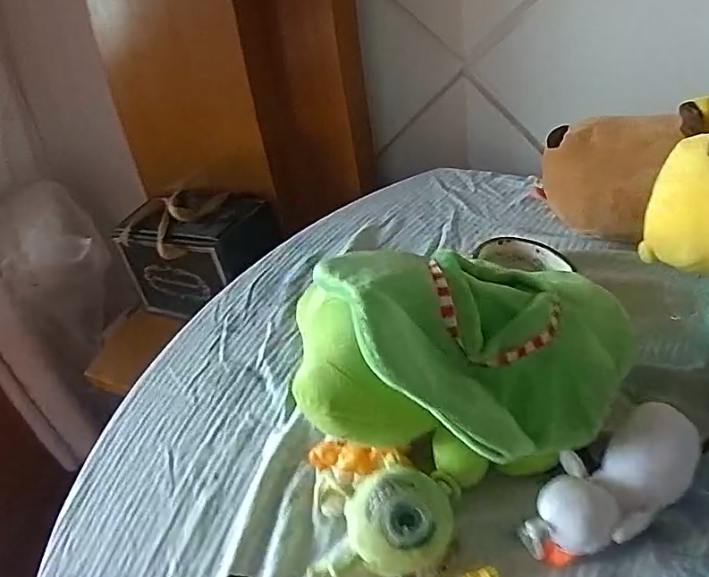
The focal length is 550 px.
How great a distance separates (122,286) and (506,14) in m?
0.992

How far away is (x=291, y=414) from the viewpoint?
451mm

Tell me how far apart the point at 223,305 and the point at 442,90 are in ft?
1.437

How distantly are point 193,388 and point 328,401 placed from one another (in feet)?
0.808

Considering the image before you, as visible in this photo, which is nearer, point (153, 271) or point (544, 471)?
point (544, 471)

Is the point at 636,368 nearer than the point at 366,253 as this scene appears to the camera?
No

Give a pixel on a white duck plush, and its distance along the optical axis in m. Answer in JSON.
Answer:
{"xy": [616, 488], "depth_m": 0.297}

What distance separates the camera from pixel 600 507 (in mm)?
281

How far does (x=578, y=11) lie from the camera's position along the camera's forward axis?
0.609 m

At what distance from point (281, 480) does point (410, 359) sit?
17.7 cm

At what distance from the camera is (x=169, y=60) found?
758 mm

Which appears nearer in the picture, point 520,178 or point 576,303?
point 576,303

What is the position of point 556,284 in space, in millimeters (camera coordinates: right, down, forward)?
(140, -5, 367)

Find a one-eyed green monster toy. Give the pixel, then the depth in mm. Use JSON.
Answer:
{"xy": [400, 524], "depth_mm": 302}

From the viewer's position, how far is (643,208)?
0.487 meters

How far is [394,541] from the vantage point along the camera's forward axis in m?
0.297

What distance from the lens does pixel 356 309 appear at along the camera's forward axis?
0.952 ft

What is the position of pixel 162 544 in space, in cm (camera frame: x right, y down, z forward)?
(-15.9, 18.4, 37.7)

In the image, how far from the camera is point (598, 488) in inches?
11.52
